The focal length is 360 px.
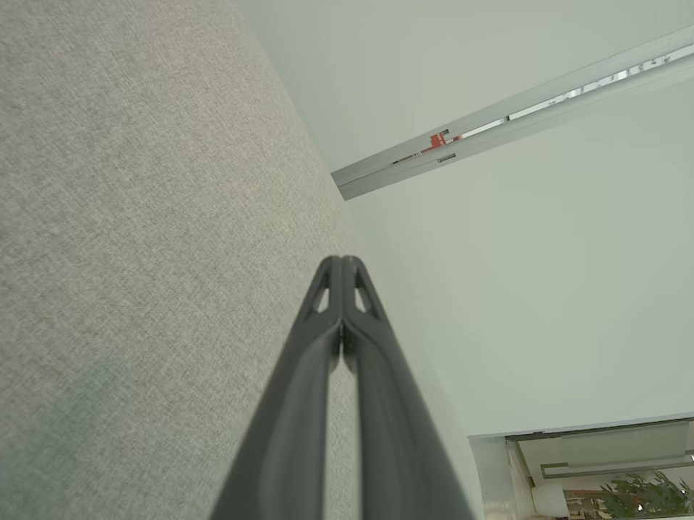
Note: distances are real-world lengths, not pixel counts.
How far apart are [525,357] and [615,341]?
21.8cm

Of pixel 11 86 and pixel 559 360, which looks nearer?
pixel 11 86

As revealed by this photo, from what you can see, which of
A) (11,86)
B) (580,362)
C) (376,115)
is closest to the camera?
(11,86)

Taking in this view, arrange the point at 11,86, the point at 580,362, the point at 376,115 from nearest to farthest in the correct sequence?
the point at 11,86, the point at 376,115, the point at 580,362

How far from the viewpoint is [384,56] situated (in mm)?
612

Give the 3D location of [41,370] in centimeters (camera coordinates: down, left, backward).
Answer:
(4.0, 10.9, -12.0)

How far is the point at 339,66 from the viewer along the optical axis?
2.073 ft

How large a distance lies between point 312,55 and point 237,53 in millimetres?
378

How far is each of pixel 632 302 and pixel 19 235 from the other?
1092 millimetres

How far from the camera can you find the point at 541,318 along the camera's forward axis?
0.910 m

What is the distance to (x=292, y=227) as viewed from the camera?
0.295m

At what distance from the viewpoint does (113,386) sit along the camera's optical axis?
0.461 ft

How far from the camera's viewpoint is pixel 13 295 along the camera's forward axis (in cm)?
11.7

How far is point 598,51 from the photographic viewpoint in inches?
22.82

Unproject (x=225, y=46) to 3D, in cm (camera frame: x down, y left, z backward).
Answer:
(-18.2, 10.2, -28.7)

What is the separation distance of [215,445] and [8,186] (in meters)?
0.146

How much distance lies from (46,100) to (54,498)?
156 millimetres

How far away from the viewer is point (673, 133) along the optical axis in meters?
0.642

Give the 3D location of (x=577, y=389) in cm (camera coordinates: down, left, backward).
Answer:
(37.2, -66.5, -104.2)

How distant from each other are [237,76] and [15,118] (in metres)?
0.193

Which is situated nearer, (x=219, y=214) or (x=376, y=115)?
(x=219, y=214)

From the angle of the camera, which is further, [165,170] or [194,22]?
[194,22]

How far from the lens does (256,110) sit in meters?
0.301
